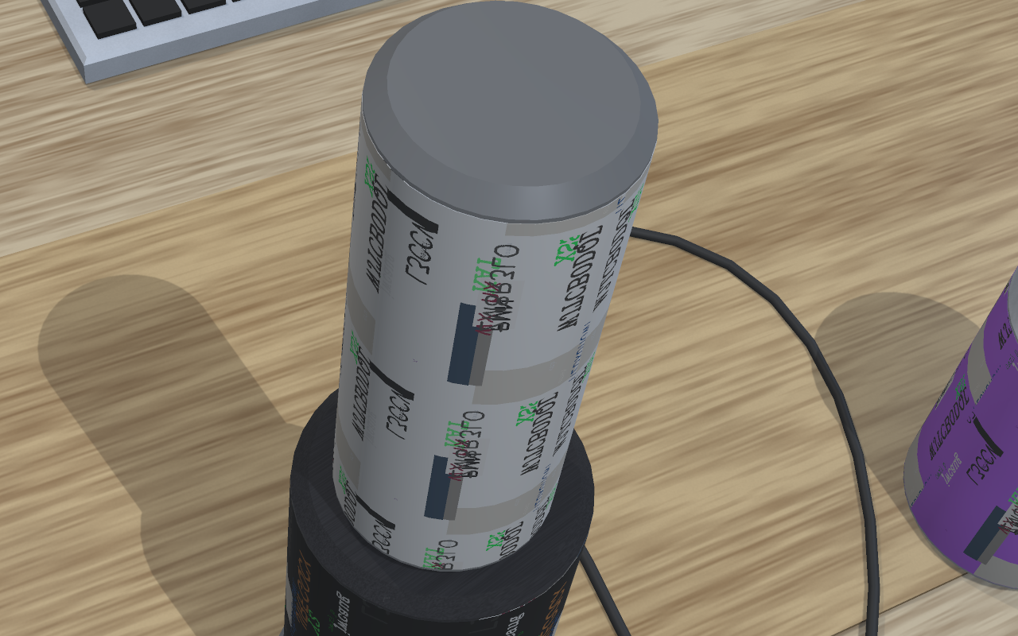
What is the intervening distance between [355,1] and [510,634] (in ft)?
1.211

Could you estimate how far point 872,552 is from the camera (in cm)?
56.9

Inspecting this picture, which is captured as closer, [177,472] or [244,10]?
[177,472]

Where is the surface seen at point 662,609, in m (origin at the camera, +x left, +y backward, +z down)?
(-0.051, -0.550, 0.096)

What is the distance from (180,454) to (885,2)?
0.382 m

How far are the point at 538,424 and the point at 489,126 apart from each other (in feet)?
0.248

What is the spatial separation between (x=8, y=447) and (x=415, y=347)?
0.284 m

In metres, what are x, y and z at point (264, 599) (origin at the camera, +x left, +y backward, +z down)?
(0.078, -0.534, 0.090)

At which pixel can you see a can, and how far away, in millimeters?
[480, 272], 293 millimeters

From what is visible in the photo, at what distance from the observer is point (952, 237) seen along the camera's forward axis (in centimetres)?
66.6

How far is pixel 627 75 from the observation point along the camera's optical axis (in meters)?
0.299

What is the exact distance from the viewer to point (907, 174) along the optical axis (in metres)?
0.683

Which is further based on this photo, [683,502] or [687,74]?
[687,74]

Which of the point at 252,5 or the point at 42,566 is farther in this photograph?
the point at 252,5

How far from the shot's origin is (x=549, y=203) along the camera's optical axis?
0.924ft

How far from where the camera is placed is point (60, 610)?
524 mm

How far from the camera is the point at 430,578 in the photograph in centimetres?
38.4

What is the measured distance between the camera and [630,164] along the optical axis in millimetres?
289
